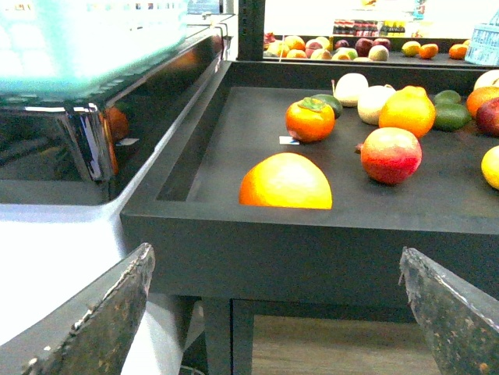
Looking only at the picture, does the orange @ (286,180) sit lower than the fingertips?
no

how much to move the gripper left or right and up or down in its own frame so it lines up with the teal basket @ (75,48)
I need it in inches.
left by 4.8 / up by 1.9

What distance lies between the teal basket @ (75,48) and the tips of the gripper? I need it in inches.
7.6

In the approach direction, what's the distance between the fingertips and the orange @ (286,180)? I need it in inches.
6.8

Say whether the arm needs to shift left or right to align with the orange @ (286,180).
right

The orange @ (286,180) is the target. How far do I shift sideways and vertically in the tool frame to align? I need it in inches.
right by 1.0 / down by 2.5

